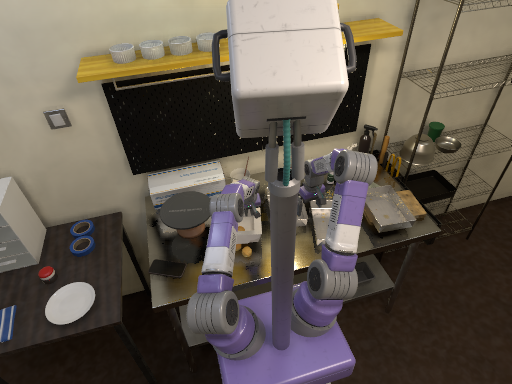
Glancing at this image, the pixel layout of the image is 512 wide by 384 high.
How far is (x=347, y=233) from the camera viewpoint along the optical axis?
94.3cm

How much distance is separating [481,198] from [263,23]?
3034mm

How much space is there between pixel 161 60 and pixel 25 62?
529 mm

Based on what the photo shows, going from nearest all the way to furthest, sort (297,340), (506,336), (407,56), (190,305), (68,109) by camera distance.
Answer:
1. (190,305)
2. (297,340)
3. (68,109)
4. (407,56)
5. (506,336)

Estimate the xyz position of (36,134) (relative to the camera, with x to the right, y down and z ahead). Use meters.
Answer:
(-0.964, -0.252, 1.526)

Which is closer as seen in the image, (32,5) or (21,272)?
(32,5)

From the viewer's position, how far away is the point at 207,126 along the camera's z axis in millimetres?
1703

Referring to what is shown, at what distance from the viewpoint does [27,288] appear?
155.2 cm

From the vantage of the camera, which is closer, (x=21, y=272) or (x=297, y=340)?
(x=297, y=340)

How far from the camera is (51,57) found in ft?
4.442

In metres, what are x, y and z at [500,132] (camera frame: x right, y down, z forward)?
(1.684, -0.410, 2.394)

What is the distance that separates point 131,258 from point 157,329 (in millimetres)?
491

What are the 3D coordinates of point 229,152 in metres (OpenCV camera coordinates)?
(-0.140, -0.209, 1.837)

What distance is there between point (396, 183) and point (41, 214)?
188.1 cm

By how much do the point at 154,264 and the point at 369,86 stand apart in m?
1.411

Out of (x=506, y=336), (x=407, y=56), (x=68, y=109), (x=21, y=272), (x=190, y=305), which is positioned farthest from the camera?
(x=506, y=336)

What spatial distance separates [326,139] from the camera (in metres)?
2.002

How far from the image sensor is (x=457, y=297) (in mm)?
2269

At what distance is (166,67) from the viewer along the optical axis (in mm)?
1300

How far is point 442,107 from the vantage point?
2.095 metres

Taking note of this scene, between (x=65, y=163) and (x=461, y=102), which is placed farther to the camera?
(x=461, y=102)

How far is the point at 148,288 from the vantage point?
2315 millimetres

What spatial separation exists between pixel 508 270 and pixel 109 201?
2.637m
